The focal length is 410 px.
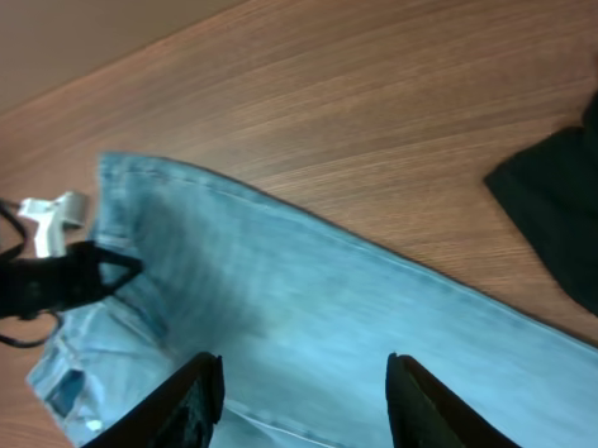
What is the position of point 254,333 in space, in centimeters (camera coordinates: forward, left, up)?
(46.0, 5.0, -12.2)

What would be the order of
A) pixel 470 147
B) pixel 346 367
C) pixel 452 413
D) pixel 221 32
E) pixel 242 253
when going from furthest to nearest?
pixel 221 32
pixel 242 253
pixel 346 367
pixel 470 147
pixel 452 413

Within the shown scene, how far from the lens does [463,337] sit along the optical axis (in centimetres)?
37.0

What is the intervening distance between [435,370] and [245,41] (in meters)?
0.429

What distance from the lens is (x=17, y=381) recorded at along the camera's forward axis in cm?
62.1

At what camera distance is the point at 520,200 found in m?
0.355

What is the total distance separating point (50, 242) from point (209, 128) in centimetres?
22.2

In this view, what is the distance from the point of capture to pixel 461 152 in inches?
15.24

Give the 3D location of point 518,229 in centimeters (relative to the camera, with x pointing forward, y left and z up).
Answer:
(36.0, -19.5, -0.5)

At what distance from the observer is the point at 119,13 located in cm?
50.1

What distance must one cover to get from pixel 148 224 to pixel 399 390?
506 mm

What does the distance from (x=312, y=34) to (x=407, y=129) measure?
16.3 cm

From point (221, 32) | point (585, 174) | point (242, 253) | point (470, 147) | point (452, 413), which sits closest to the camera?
point (452, 413)

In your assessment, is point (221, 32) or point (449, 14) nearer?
point (449, 14)

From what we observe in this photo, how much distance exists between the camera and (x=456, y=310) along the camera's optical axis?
0.375 metres

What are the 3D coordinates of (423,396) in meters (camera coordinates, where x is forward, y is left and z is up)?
(0.071, -0.022, -0.030)

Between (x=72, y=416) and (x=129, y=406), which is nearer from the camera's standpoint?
(x=129, y=406)

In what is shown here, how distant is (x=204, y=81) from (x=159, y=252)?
227mm

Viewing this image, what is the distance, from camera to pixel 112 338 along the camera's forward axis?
1.777 feet

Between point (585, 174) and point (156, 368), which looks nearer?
point (585, 174)

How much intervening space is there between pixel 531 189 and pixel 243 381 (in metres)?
0.351

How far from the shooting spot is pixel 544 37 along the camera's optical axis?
36.7 centimetres

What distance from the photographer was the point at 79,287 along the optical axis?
43.8 centimetres
